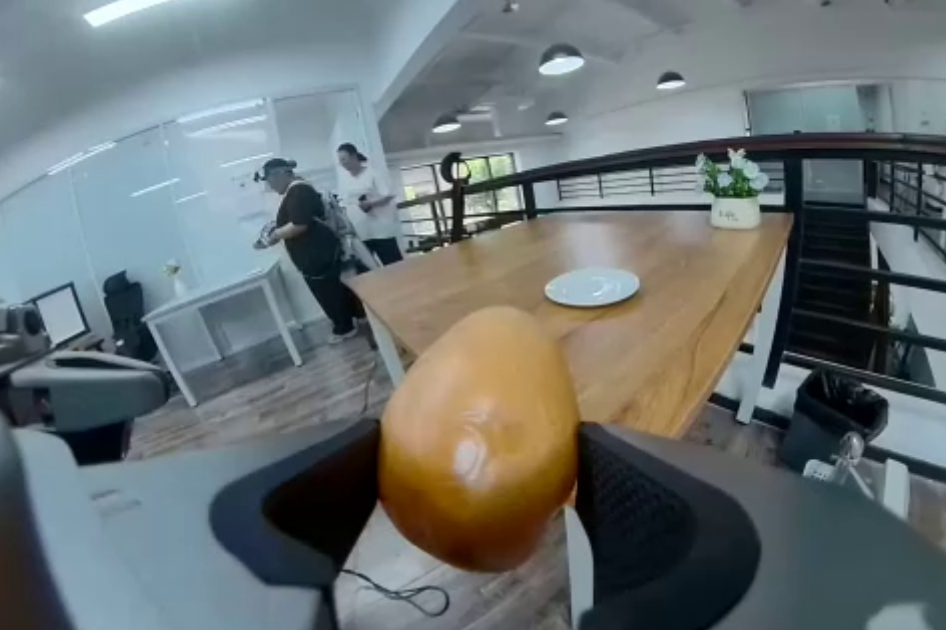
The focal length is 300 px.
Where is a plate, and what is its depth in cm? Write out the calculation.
Location: (592, 289)
Opposite edges: (546, 287), (640, 287)
Size in the image = 640 - 546 = 94 px
True size ≈ 15.6 cm
Depth = focal length × true size / size in the image = 300 × 15.6 / 94 = 49.8 cm
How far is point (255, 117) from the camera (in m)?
2.541
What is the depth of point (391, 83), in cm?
265.3
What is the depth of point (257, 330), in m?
2.764
